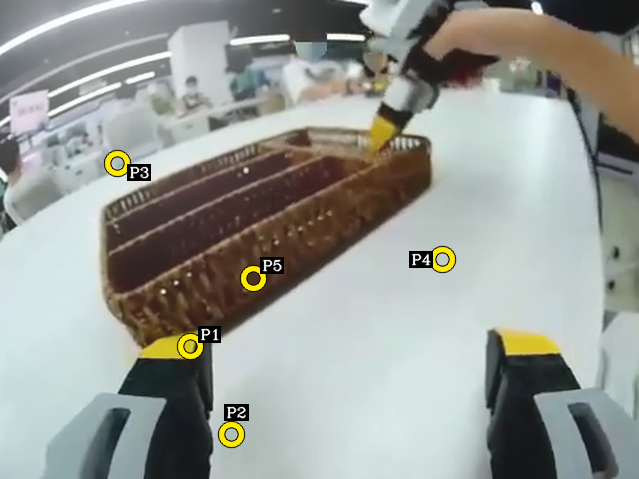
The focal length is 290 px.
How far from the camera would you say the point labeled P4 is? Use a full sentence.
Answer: From the lens, the point labeled P4 is about 20.6 cm away.
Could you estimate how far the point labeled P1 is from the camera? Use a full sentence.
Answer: The range from the camera to the point labeled P1 is 9.9 cm.
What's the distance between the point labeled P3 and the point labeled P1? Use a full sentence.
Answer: A string stretched from the point labeled P3 to the point labeled P1 would measure 234.1 cm.
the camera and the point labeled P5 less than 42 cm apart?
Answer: Yes
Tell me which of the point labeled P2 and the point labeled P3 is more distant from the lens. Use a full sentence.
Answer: Of the point labeled P2 and the point labeled P3, the more distant from the viewpoint is the point labeled P3.
